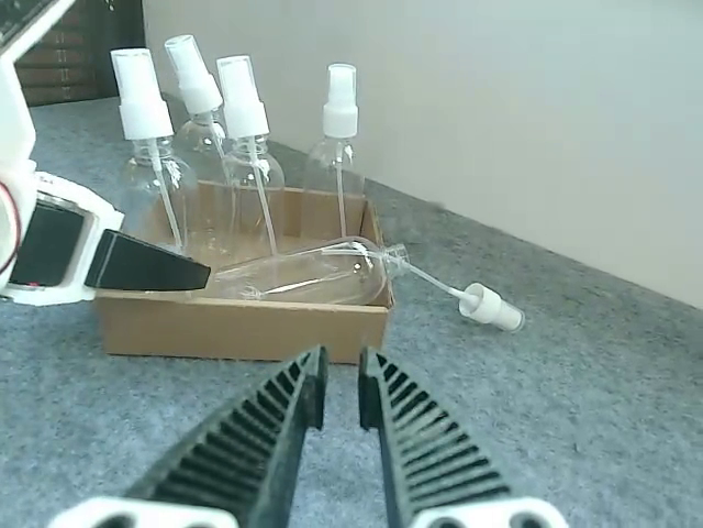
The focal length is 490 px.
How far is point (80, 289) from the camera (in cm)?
20.2
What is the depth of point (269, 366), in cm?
27.7
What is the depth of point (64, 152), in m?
0.49
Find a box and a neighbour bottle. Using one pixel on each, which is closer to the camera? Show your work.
Box: pixel (177, 325), depth ≈ 25.9 cm
Neighbour bottle: pixel (199, 140), depth ≈ 32.3 cm
Depths: 25.9 < 32.3
Closer: box
